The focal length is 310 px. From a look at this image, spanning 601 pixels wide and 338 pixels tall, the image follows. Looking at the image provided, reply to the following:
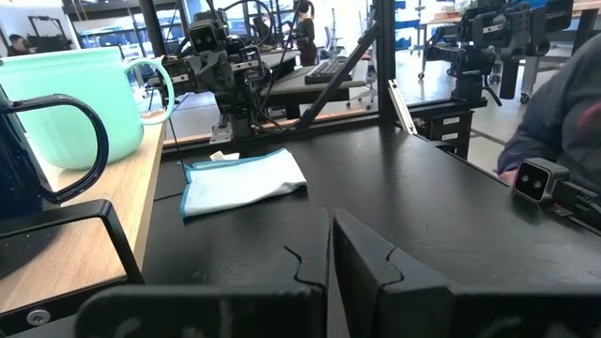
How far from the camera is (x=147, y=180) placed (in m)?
0.223

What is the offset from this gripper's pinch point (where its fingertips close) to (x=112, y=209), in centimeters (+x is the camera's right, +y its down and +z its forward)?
(-8.6, -0.4, 1.1)

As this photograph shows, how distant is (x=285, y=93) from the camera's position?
3.249 ft

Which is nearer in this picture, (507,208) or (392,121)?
(507,208)

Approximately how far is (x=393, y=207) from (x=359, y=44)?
0.441 m

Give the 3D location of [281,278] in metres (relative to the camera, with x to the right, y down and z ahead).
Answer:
(-0.004, 0.021, 0.060)

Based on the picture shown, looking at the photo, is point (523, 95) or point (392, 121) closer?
point (392, 121)

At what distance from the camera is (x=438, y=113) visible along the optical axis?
0.779 meters

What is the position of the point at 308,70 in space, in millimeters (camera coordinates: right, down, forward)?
(23, -422, 1262)

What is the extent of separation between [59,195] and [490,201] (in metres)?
0.448

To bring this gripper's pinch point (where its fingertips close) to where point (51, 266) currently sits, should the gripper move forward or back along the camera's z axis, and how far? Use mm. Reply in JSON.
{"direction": "forward", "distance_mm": 32}

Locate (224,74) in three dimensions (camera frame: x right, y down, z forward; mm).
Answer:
(-139, -175, 541)

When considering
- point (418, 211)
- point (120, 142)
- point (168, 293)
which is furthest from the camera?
point (418, 211)

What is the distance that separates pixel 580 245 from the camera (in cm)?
30.9

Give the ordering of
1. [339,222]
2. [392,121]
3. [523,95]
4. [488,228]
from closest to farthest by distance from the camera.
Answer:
[339,222] → [488,228] → [392,121] → [523,95]

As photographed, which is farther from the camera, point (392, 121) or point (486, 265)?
point (392, 121)

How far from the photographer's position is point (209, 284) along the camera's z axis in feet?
1.057

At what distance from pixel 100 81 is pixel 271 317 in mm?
269

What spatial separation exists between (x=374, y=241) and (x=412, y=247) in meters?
0.287

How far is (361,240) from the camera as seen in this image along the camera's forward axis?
3.09 inches

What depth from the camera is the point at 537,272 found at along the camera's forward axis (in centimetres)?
28.5

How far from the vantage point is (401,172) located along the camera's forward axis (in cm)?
50.1

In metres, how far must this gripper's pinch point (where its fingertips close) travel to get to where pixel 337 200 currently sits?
0.339

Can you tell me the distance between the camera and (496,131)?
2.476 meters

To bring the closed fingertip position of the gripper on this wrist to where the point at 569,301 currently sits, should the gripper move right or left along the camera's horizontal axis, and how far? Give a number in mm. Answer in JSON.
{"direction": "right", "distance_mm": 21}

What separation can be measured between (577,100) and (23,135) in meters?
0.624

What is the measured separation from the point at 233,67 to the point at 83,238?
0.458 m
